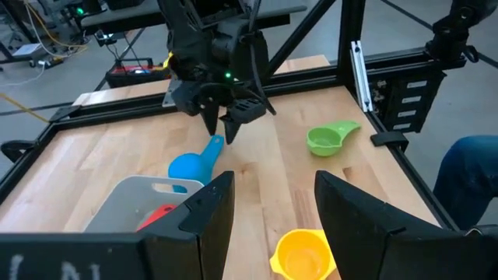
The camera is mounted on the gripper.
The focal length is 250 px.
(1) What's the approach-axis offset to the yellow measuring cup at x=301, y=260 from the fingertips? Measure in m. Round it.
Solution: 0.15 m
(2) to point at the yellow measuring cup at x=301, y=260 how must the gripper move in left right and up down
Measure in m. Round it.
Solution: Right 0.05 m / down 0.19 m
(3) What's the spacing between the jaw tips and the blue cup at x=192, y=166? Measure in m. Round it.
Solution: 0.28 m
